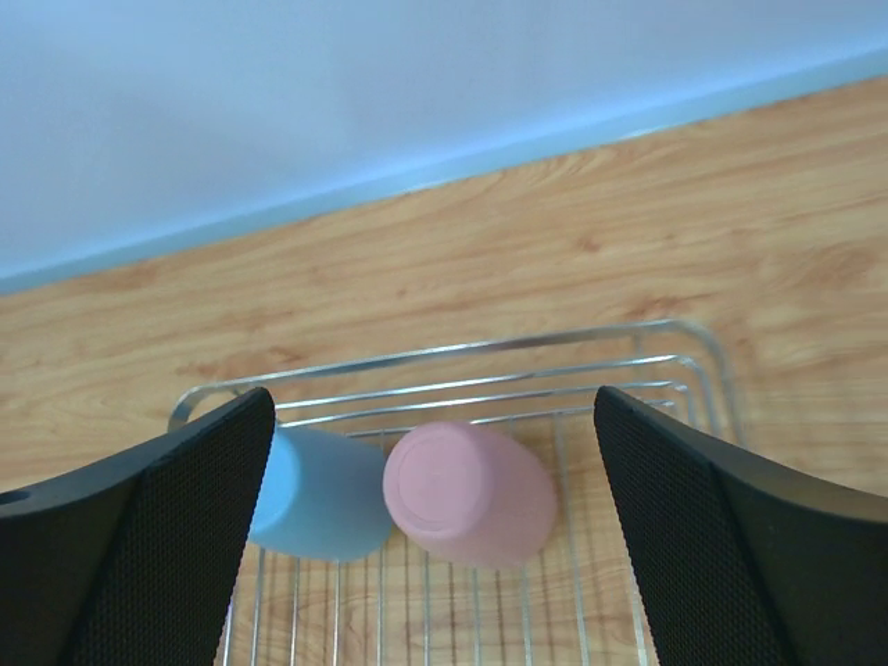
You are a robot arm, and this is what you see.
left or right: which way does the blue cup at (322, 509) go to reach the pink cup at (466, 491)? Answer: right
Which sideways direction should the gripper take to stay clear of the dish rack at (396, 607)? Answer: right
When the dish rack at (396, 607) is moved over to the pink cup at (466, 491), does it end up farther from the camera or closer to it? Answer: closer
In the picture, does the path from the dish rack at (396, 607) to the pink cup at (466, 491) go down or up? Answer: up
